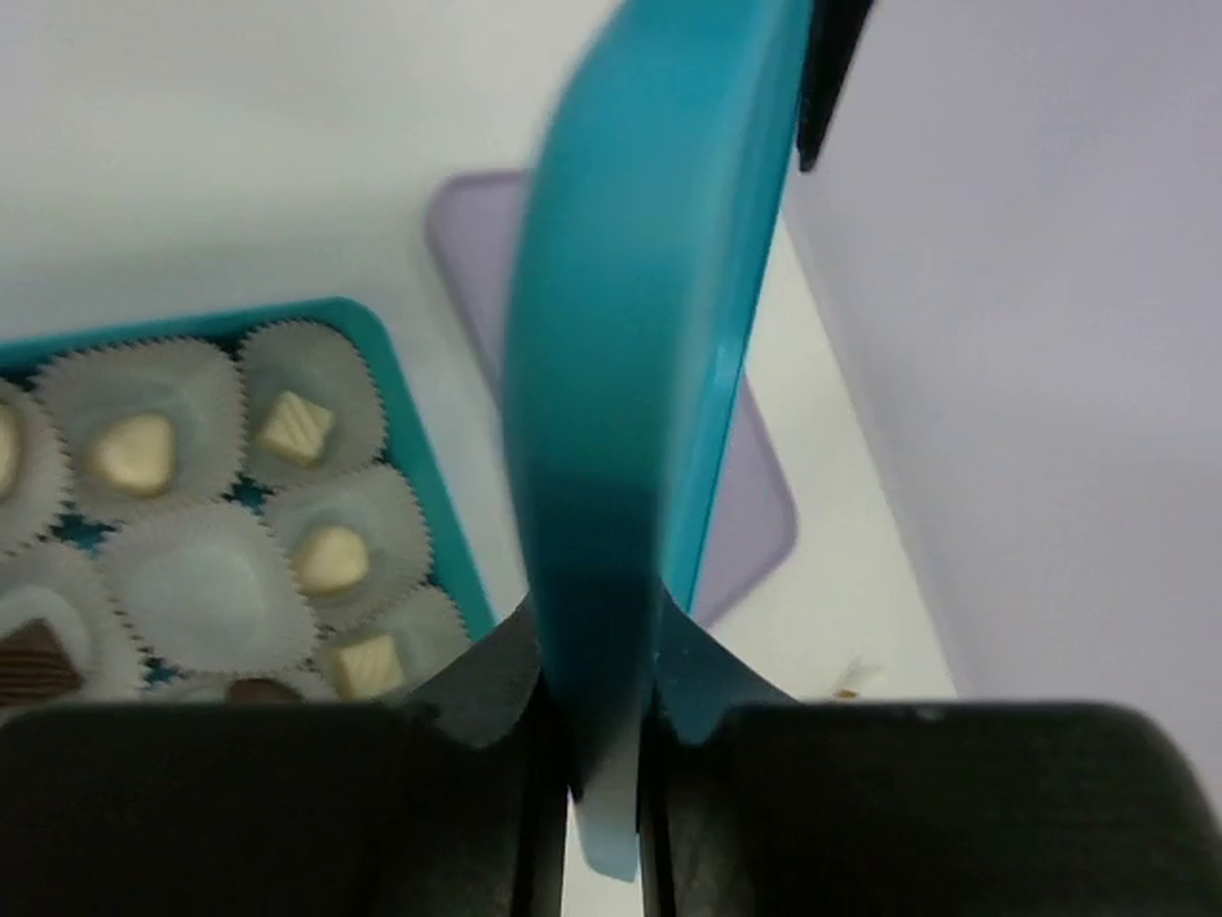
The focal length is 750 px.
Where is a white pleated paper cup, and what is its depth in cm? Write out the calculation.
Pixel: (184, 381)
Edges: (128, 345), (170, 510)
Size in pixels = √((170 - 128)² + (510 - 345)²) = 170 px
Physical size ≈ 6.1 cm
Depth = focal length × physical size / size in pixels = 750 × 6.1 / 170 = 26.9 cm
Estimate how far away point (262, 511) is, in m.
0.289
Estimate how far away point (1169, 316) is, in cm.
54.3
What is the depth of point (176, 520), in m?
0.267
